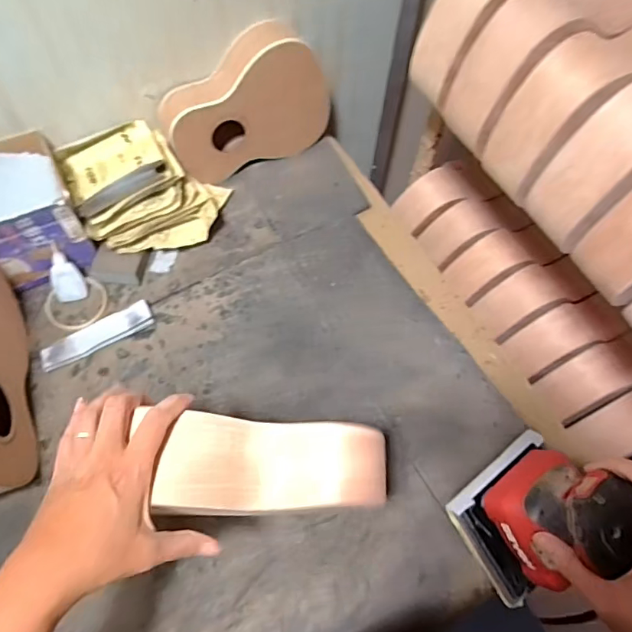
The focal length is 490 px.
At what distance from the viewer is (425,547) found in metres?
0.576

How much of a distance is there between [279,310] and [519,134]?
0.387 metres

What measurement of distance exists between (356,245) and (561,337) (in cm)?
33.5

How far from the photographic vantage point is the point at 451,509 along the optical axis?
1.491ft

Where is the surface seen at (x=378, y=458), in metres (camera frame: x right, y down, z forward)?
(0.059, 0.135, 0.463)

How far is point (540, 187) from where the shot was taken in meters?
0.510

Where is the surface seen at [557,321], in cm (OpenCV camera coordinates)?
(35.8, 0.9, 72.5)

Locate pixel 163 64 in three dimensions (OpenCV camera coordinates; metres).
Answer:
(-0.222, -0.365, 0.710)

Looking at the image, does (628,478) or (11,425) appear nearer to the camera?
(628,478)

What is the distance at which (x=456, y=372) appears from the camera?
681 mm

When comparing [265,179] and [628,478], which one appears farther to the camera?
[265,179]

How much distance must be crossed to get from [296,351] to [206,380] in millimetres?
131

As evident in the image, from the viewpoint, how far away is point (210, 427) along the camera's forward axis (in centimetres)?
43.4

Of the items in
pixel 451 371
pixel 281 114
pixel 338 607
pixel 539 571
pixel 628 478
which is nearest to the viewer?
pixel 628 478

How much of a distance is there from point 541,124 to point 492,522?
0.384 meters

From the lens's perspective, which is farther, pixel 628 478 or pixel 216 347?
pixel 216 347

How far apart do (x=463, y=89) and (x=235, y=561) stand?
606mm

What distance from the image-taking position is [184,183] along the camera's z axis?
738 mm

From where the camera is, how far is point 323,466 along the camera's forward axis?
434mm

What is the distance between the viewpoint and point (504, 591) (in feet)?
1.470

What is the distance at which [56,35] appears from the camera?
0.627 m

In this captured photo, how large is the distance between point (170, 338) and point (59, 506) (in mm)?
360

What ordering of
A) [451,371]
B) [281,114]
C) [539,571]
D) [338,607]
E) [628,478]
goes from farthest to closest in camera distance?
[281,114]
[451,371]
[338,607]
[539,571]
[628,478]
